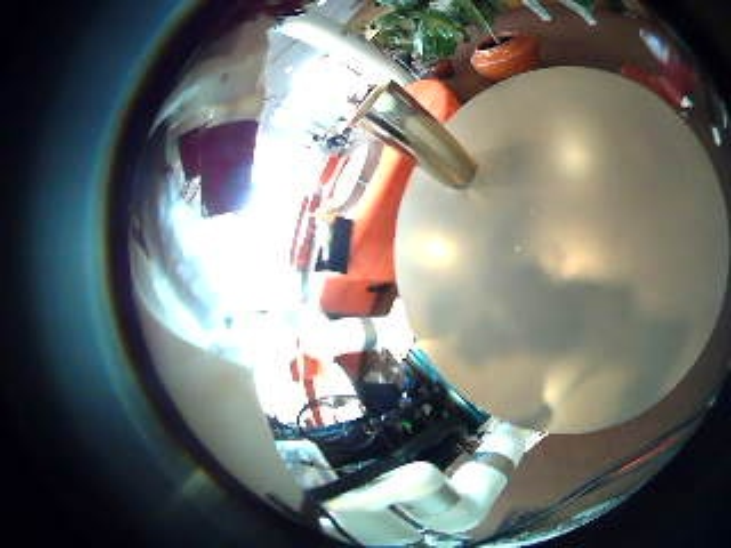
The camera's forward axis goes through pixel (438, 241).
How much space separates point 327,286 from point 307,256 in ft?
11.393

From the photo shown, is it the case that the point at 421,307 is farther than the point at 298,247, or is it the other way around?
the point at 298,247

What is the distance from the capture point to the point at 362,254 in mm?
1058

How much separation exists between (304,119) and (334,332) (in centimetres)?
563.9

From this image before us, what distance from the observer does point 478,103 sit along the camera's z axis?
0.454 metres

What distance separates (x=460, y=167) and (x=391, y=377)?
77.8 centimetres

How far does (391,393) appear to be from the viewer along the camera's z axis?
46.1 centimetres

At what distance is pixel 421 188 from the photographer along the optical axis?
0.520 meters

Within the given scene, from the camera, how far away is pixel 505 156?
359mm

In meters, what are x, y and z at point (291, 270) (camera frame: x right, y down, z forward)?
(-3.851, 0.763, 3.543)

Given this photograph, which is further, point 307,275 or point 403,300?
point 307,275

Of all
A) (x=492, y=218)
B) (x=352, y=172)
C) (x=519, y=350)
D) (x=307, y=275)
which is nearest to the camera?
(x=519, y=350)

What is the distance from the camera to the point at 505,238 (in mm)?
320

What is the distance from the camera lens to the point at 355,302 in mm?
1501

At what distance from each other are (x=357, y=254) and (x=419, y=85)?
2137 mm

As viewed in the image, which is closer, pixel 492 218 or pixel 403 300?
pixel 492 218

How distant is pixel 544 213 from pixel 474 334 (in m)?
0.269

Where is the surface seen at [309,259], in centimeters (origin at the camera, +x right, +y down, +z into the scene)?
(-336.3, 46.4, 377.3)

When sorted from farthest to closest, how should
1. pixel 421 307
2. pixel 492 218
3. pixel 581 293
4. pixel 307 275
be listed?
pixel 307 275, pixel 421 307, pixel 492 218, pixel 581 293

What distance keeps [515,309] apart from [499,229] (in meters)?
0.156

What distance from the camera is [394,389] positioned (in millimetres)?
487

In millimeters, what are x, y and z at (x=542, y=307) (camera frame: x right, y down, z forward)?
(173, 110, 249)

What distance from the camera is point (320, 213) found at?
993mm
